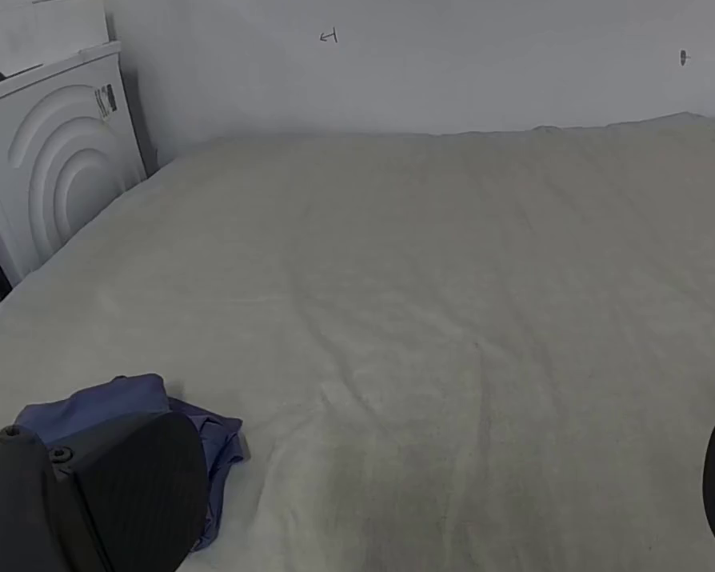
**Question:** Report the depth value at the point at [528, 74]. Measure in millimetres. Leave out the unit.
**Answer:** 1023

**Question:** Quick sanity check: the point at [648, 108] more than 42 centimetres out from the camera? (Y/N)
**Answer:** Y

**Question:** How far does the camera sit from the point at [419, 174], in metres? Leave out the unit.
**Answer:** 0.866

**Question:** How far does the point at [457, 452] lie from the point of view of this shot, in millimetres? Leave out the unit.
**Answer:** 383

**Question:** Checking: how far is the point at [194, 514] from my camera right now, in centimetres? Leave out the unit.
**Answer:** 8.7

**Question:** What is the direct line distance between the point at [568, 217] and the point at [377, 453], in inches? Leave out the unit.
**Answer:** 18.6

